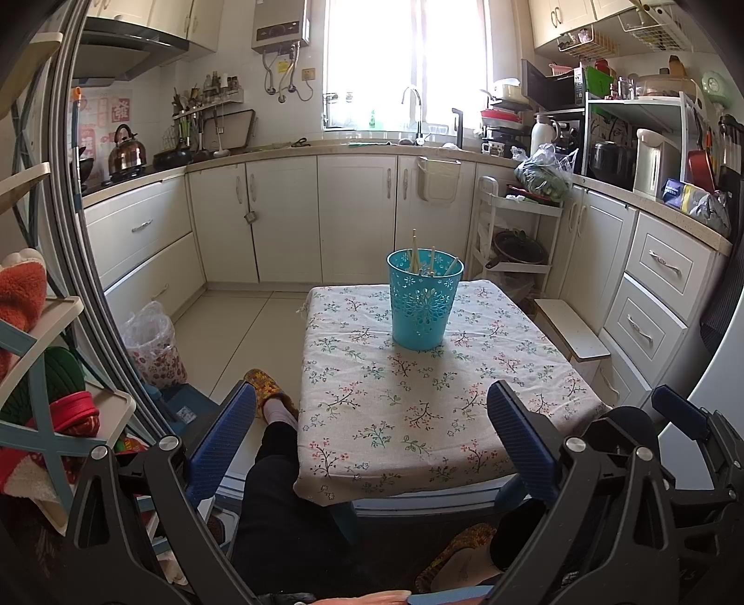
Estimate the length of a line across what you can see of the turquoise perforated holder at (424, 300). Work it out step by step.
Actual size ≈ 11.0 cm
Edge pixels: (390, 300), (454, 300)
Apparent size = 454 − 390 = 64 px
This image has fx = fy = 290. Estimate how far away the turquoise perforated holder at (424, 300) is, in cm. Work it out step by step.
Distance = focal length × actual size ÷ apparent size = 290 × 11.0 ÷ 64 = 49.8 cm
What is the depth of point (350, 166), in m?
1.209
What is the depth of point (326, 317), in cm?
61.1
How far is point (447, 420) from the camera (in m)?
0.381
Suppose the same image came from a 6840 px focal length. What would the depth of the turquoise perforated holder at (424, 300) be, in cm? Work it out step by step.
Distance = focal length × actual size ÷ apparent size = 6840 × 11.0 ÷ 64 = 1175.6 cm
